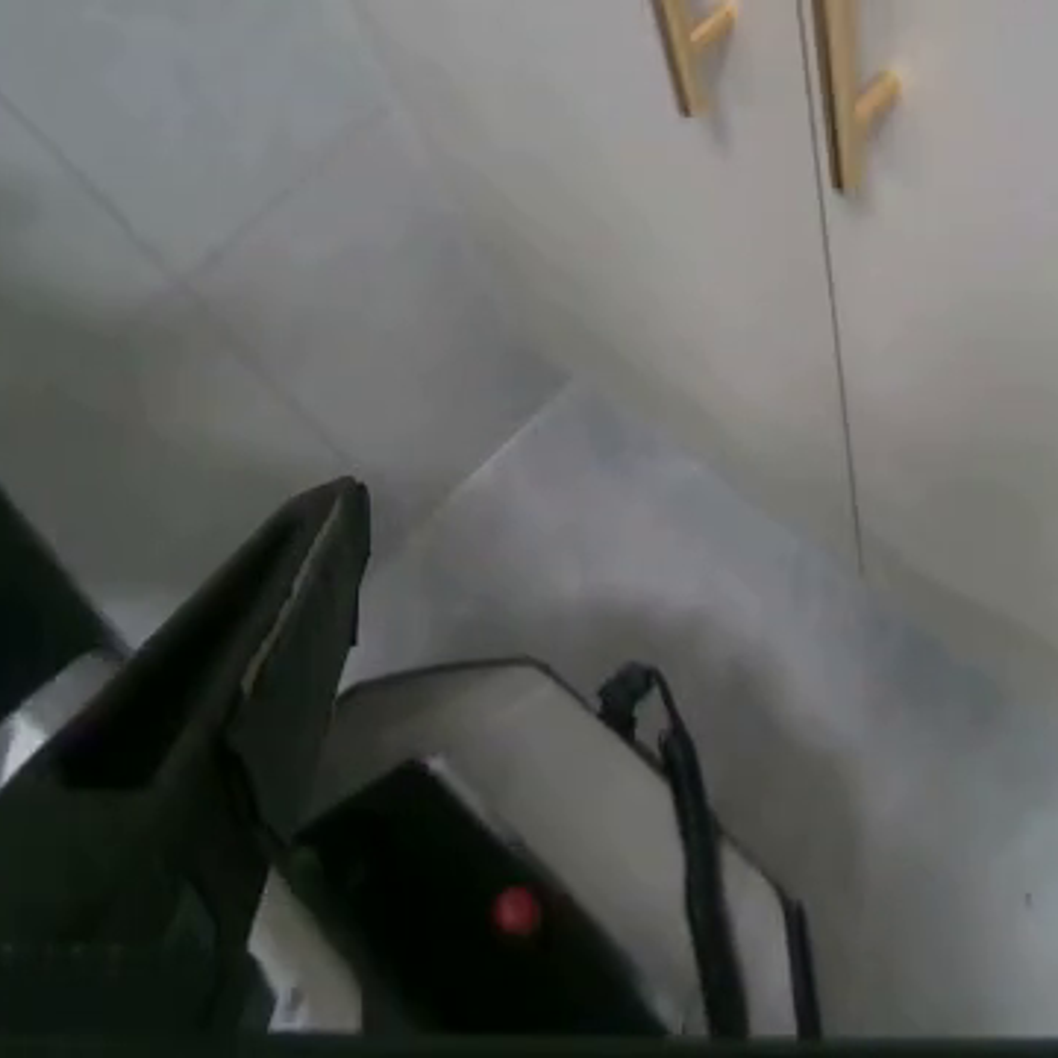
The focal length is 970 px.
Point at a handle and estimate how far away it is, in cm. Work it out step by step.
Location: (853, 104)
Edges: (826, 97), (896, 90)
Size in pixels = √((896 − 826)² + (97 − 90)²) = 70 px
Physical size ≈ 2.4 cm
Depth = focal length × physical size / size in pixels = 970 × 2.4 / 70 = 33.3 cm
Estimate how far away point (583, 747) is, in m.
0.679
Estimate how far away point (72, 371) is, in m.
0.693
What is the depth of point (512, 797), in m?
0.664
